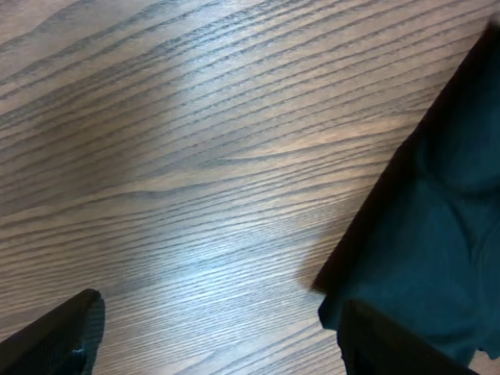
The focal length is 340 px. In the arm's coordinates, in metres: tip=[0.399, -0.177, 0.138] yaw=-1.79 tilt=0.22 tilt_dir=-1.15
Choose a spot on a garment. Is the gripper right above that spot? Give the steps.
Garment: at (455, 270)
Where the gripper would land: (185, 170)
Error right in the image: about 0.218 m
Error up in the image: about -0.088 m
Image right, in the arm's axes = (cos(yaw), sin(yaw)) = (cos(-1.79), sin(-1.79)) = (-0.217, -0.976)
Image up, in the arm's axes = (-sin(yaw), cos(yaw)) = (0.976, -0.217)
Move = error right * image right + error up * image up = 0.218 * (-0.217, -0.976) + (-0.088) * (0.976, -0.217) = (-0.133, -0.194) m
Target = tip + move = (0.399, -0.177) + (-0.133, -0.194) = (0.266, -0.371) m
Length of the move = sqrt((-0.133)^2 + (-0.194)^2) = 0.235 m
Lined up (within 0.02 m)? 0.235 >= 0.02, so no
